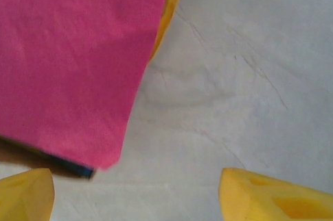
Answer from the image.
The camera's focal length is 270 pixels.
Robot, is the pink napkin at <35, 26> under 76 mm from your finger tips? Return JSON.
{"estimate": false}
